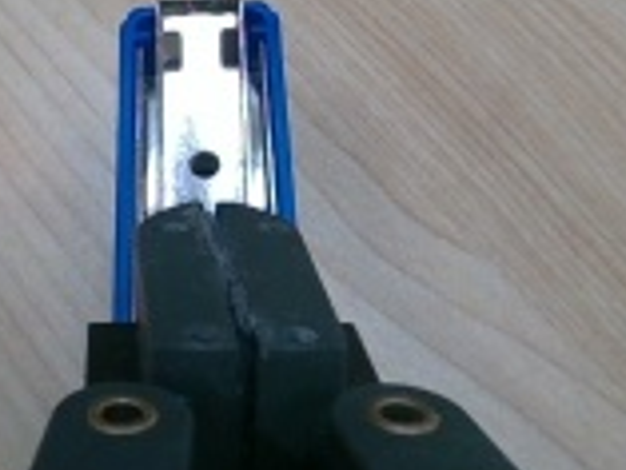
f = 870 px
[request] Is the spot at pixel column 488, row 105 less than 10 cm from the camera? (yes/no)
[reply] no
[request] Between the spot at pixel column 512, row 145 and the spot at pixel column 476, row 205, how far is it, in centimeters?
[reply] roughly 1.6 cm
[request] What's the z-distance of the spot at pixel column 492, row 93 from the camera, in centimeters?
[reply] roughly 17.8 cm
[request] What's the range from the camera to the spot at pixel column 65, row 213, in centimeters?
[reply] roughly 15.7 cm
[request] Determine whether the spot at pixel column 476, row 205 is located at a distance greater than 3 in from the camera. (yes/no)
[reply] yes
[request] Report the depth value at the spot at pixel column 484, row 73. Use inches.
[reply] roughly 7.1 in
